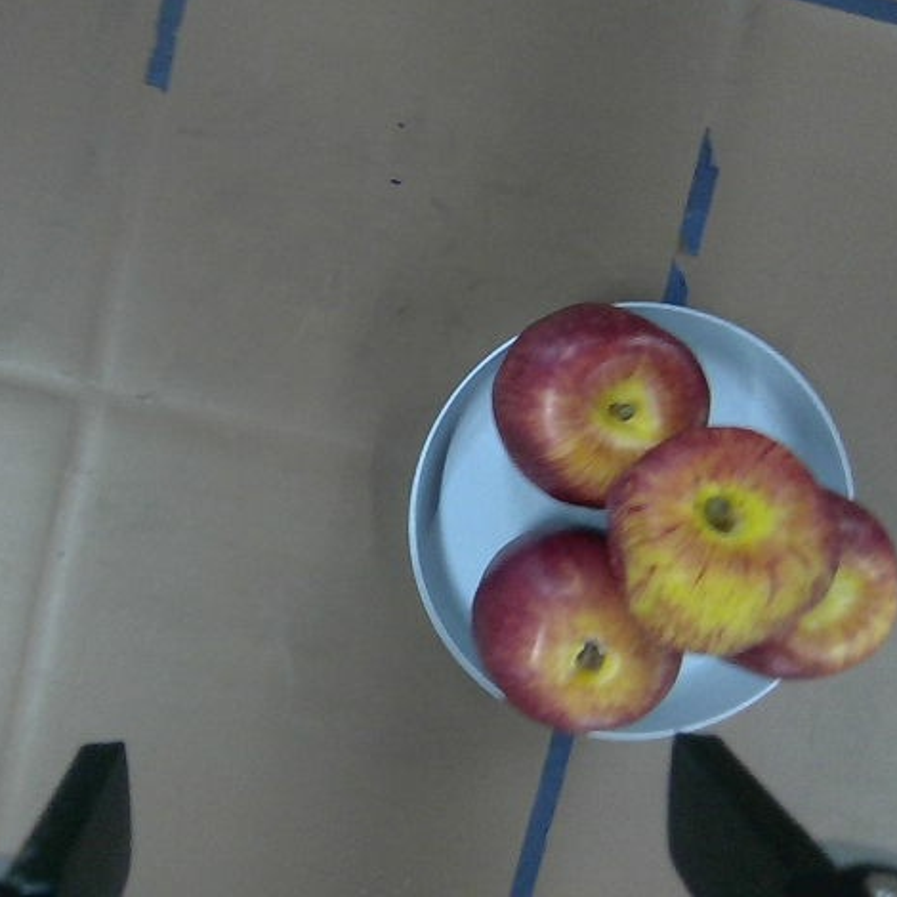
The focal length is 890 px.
You point straight at the plate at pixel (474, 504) after moving 5 centimetres to the right and 1 centimetre up.
For the fingertips to be even with the plate, the arm must advance 22 centimetres.
